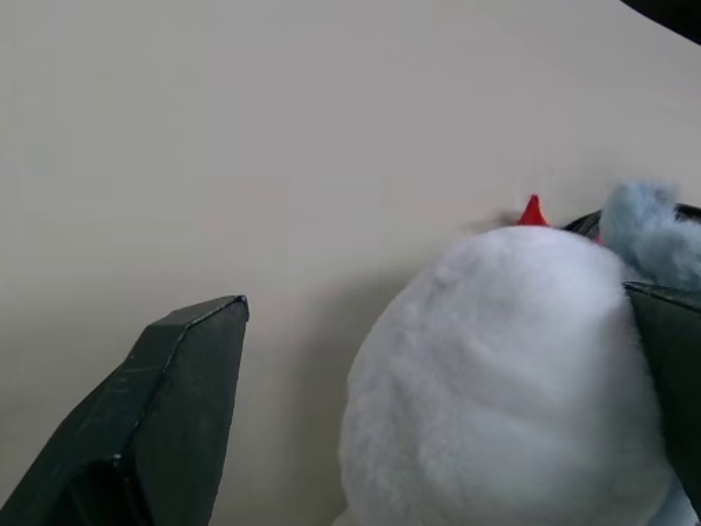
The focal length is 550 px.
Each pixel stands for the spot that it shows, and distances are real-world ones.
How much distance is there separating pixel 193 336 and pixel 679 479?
80 millimetres

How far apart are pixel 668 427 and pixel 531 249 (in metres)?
0.038

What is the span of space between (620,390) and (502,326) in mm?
22

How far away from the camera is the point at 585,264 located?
10.2 centimetres

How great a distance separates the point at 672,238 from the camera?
103 millimetres

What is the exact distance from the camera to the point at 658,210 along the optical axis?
112 millimetres

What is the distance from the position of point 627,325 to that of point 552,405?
0.022 meters

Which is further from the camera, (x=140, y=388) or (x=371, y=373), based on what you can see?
(x=371, y=373)

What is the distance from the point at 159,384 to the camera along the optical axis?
69mm

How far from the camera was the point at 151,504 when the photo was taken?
0.210 feet

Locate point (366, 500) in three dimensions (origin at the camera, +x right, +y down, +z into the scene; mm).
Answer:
(3, 43, 99)

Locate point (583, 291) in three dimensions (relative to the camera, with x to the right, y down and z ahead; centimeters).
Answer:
(4.2, 0.5, 9.7)

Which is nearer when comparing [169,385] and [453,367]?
[169,385]

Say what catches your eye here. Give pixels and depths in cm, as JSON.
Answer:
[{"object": "fluffy pale grey ball", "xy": [516, 395], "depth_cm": 8.9}]

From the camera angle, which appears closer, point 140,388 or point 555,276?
point 140,388

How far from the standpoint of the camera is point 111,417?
65mm

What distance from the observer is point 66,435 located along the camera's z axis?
0.211 ft

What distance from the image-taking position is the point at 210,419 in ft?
0.277
